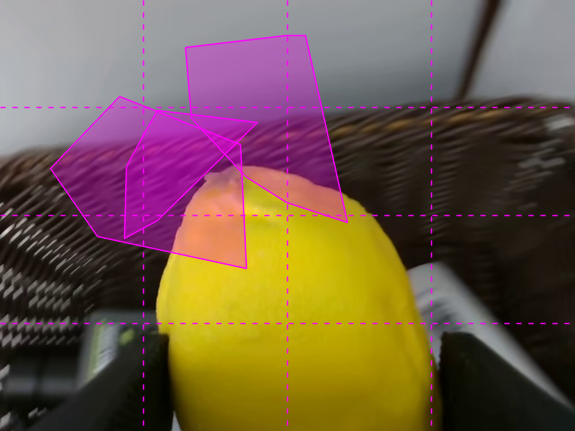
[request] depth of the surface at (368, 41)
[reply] 274 mm
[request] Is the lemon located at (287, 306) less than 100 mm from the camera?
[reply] Yes
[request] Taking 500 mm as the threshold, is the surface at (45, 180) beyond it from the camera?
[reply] No
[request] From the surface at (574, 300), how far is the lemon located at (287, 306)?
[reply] 217 mm
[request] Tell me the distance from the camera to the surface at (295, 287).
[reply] 83 mm
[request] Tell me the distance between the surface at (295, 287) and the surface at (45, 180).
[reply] 212 mm
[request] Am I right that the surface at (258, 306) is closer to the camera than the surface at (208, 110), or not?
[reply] Yes
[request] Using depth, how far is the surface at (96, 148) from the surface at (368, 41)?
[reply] 170 mm
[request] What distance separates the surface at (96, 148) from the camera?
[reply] 236 mm
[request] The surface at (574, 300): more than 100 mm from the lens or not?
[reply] Yes
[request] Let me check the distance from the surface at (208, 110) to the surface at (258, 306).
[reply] 254 mm
